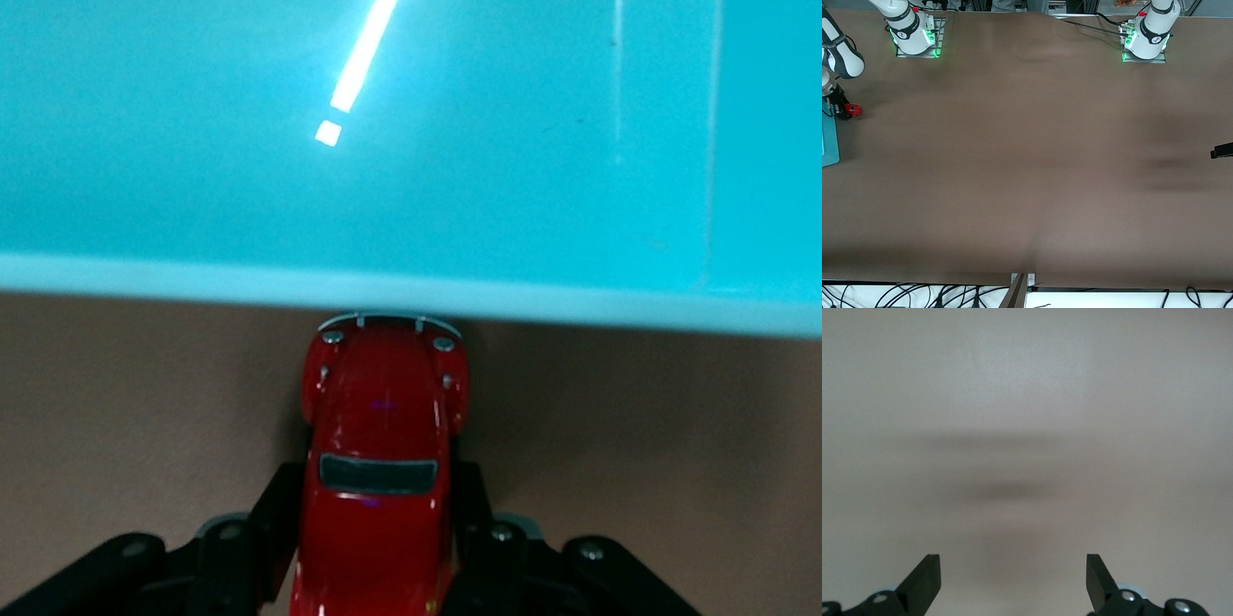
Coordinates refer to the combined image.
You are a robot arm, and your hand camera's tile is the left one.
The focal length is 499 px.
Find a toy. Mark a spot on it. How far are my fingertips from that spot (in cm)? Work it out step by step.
Where the fingertips would meet: at (381, 490), depth ≈ 16.4 cm
Toy: at (380, 462), depth ≈ 12.2 cm
Ahead = object depth - fingertip depth = 12.2 - 16.4 = -4.2 cm
Right of the fingertips ≈ 0.3 cm
Down from the fingertips ≈ -2.2 cm
Total distance = √(ahead² + right² + down²) = √((-4.2)² + 0.3² + (-2.2)²) = 4.8 cm
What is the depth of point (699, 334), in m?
0.16
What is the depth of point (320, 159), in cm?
16.0
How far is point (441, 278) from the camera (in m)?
0.16
